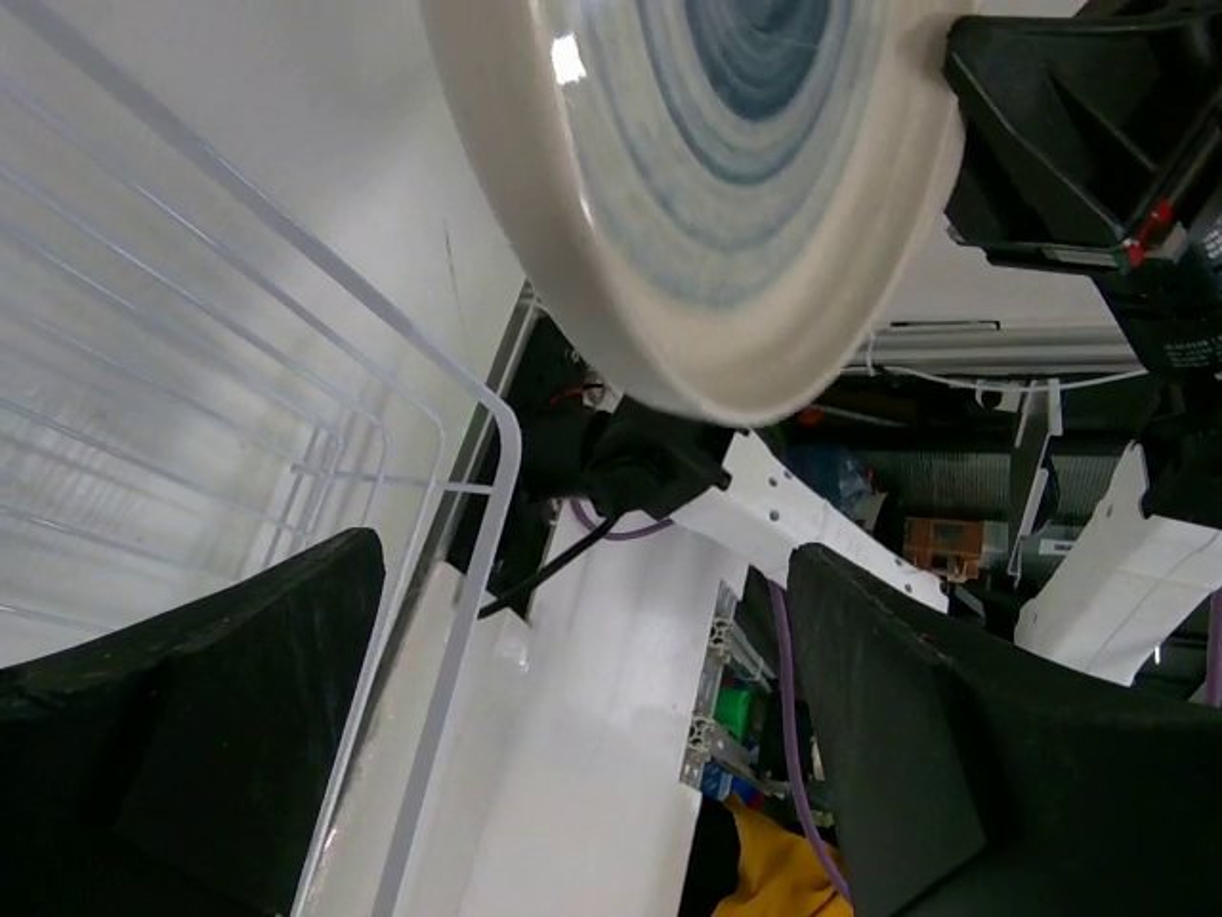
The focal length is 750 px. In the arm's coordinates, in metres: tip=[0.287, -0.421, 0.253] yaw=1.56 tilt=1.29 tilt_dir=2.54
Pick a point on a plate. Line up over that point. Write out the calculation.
Plate: at (715, 176)
Where the gripper would land: (2, 521)
Gap right in the image ≈ 0.035 m
Gap up in the image ≈ 0.085 m
Image right, in the arm's axes = (cos(yaw), sin(yaw)) = (cos(1.56), sin(1.56)) = (0.011, 1.000)
Image up, in the arm's axes = (-sin(yaw), cos(yaw)) = (-1.000, 0.011)
Move = gap right * image right + gap up * image up = 0.035 * (0.011, 1.000) + 0.085 * (-1.000, 0.011) = (-0.085, 0.036) m
Target = tip + move = (0.287, -0.421) + (-0.085, 0.036) = (0.202, -0.385) m
Length of the move = sqrt((-0.085)^2 + 0.036^2) = 0.092 m
Lined up before moving (within 0.02 m)? 0.092 >= 0.02, so no
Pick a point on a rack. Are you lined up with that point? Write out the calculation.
Rack: at (218, 400)
Where the gripper would land: (2, 521)
Gap right in the image ≈ 0.080 m
Gap up in the image ≈ 0.051 m
Image right, in the arm's axes = (cos(yaw), sin(yaw)) = (cos(1.56), sin(1.56)) = (0.011, 1.000)
Image up, in the arm's axes = (-sin(yaw), cos(yaw)) = (-1.000, 0.011)
Move = gap right * image right + gap up * image up = 0.080 * (0.011, 1.000) + 0.051 * (-1.000, 0.011) = (-0.050, 0.081) m
Target = tip + move = (0.287, -0.421) + (-0.050, 0.081) = (0.237, -0.340) m
Length of the move = sqrt((-0.050)^2 + 0.081^2) = 0.095 m
Lined up (within 0.02 m)? 0.095 >= 0.02, so no
